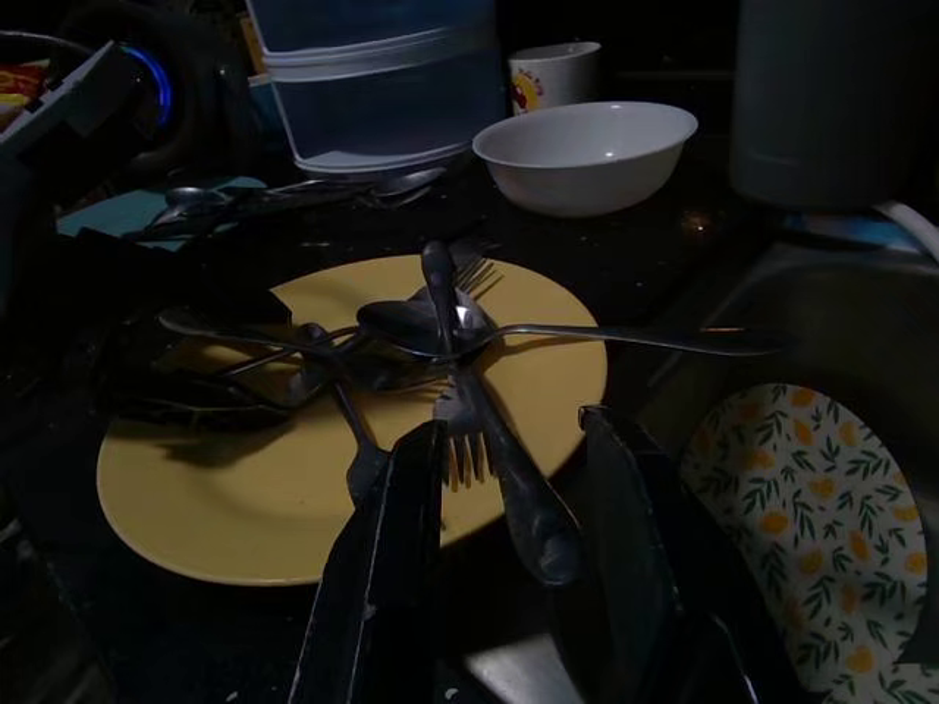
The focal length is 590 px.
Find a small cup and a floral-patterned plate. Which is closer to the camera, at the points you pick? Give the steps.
Small cup: at (555, 74), depth ≈ 50.8 cm
Floral-patterned plate: at (797, 480), depth ≈ 37.8 cm
Compare the depths: 37.8 < 50.8
Closer: floral-patterned plate
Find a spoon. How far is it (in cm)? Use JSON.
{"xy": [405, 323], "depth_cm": 28.0}
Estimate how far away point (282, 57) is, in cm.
51.6
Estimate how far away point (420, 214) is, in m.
0.456
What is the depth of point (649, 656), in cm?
6.9
